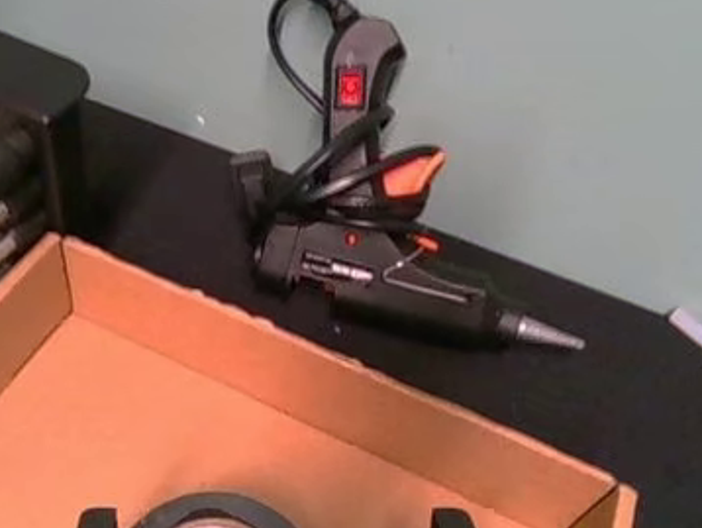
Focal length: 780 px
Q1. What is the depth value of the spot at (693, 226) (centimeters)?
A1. around 29.9 cm

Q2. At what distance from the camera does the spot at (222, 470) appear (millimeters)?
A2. around 252 mm

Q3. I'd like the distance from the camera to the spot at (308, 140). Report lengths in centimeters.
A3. around 33.9 cm

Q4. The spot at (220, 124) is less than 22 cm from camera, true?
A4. no

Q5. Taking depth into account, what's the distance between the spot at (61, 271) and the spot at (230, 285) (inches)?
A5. around 2.8 in

